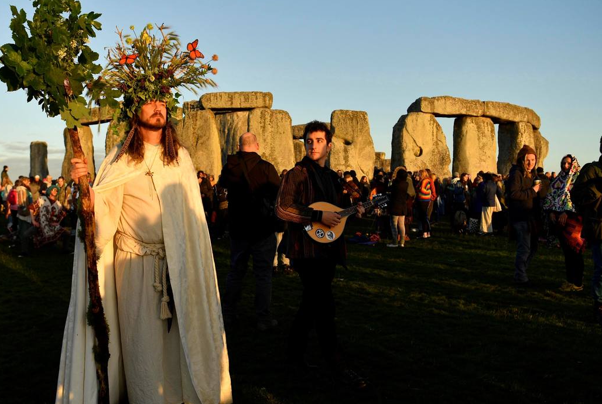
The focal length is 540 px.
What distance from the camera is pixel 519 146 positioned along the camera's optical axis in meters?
25.6

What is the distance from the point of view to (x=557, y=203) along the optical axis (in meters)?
7.84

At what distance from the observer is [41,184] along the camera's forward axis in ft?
59.4

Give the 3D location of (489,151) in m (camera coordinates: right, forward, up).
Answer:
(8.46, 24.77, 2.23)

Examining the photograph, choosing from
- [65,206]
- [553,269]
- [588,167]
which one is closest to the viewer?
[588,167]

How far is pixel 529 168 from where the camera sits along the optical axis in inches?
332

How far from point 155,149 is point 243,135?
2.94 metres

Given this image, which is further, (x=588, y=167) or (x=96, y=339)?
(x=588, y=167)

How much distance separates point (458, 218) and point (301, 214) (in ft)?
41.8

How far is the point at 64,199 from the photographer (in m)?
12.6

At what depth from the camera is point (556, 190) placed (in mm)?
7813

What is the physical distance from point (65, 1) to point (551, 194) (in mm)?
6916

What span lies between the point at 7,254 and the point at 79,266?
10.2 metres

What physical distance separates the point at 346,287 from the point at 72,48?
241 inches

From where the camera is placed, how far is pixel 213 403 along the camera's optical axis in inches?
147

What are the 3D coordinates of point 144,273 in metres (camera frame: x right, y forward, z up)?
(-1.07, 3.67, -0.49)

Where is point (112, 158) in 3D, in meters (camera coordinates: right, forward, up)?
(-1.31, 3.74, 0.30)

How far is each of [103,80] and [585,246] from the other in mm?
6663

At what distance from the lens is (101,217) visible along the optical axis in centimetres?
354

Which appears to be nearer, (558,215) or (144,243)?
(144,243)

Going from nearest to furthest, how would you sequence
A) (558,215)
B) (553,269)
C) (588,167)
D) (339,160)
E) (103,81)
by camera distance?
1. (103,81)
2. (588,167)
3. (558,215)
4. (553,269)
5. (339,160)

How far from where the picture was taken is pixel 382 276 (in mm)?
9440

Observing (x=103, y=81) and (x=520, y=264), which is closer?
(x=103, y=81)
